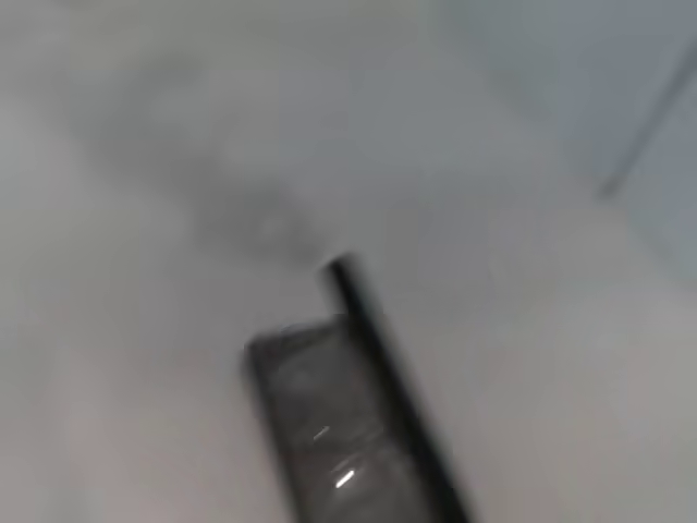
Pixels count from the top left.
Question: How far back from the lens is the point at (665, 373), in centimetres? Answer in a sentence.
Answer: The point at (665, 373) appears at a camera distance of 47.7 centimetres.

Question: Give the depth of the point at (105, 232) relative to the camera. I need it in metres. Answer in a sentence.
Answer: The distance from the camera to the point at (105, 232) is 0.434 metres.

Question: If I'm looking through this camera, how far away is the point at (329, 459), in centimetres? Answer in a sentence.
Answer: Relative to the camera, the point at (329, 459) sits at a depth of 36.9 centimetres.

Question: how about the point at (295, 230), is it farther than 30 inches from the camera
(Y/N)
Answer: N

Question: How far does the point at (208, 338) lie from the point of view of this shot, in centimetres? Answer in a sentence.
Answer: The camera is separated from the point at (208, 338) by 40.4 centimetres.

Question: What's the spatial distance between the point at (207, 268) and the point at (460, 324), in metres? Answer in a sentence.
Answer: The estimated distance from the point at (460, 324) to the point at (207, 268) is 0.177 metres.

